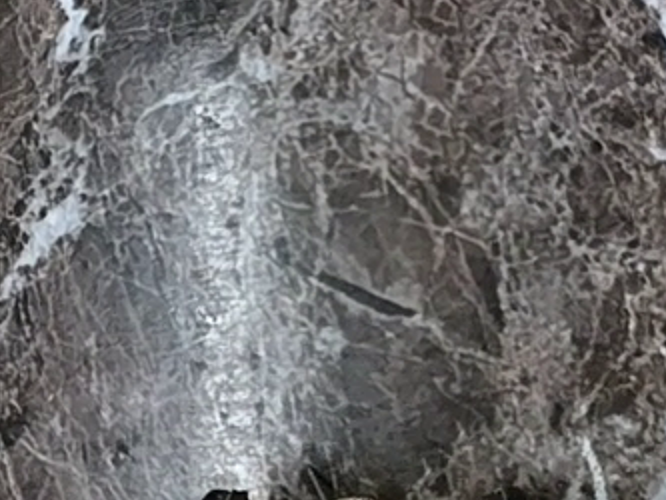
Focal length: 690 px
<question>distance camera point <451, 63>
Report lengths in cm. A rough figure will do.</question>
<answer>11 centimetres</answer>
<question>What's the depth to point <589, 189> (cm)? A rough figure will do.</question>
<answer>11 centimetres</answer>
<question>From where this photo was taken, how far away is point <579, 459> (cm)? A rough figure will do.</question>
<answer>10 centimetres</answer>
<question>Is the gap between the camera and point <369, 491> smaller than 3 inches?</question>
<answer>No</answer>
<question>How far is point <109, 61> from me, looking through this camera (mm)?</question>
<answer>132 millimetres</answer>
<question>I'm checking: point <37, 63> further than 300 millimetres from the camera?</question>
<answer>No</answer>
